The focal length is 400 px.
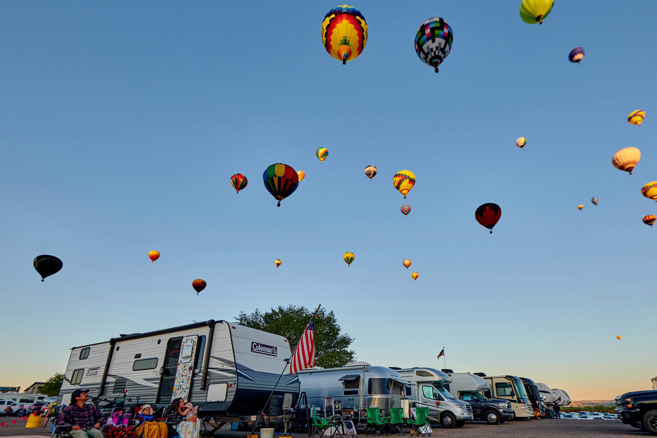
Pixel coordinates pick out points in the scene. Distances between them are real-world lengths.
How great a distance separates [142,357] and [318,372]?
23.4 feet

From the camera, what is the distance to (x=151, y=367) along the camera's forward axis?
12451mm

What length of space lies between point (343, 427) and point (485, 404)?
11.8 m

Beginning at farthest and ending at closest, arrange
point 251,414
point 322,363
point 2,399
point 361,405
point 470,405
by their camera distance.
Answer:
point 322,363 > point 2,399 > point 470,405 > point 361,405 > point 251,414

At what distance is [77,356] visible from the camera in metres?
15.8

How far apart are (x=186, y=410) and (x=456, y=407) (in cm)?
1206

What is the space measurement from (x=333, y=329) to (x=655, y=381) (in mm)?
29178

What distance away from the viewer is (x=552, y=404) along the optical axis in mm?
27180

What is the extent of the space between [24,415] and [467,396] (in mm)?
31701

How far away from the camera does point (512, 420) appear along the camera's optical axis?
22735 mm

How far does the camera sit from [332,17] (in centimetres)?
1388

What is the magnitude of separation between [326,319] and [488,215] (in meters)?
31.4

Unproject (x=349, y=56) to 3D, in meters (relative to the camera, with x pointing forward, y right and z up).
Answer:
(13.83, 0.74, 5.70)

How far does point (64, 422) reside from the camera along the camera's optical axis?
7428 mm

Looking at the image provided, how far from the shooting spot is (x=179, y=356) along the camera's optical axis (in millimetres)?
11856

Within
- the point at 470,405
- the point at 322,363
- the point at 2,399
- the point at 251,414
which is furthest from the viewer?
the point at 322,363

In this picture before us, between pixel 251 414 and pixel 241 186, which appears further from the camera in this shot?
pixel 241 186

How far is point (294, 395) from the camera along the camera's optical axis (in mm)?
12849

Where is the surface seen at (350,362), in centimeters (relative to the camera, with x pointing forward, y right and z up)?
(3738, 206, -1334)

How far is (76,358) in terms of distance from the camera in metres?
15.9

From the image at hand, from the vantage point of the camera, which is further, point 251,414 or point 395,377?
point 395,377

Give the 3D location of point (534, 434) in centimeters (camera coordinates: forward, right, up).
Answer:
(1274, 662, -690)

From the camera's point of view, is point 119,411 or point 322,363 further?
point 322,363
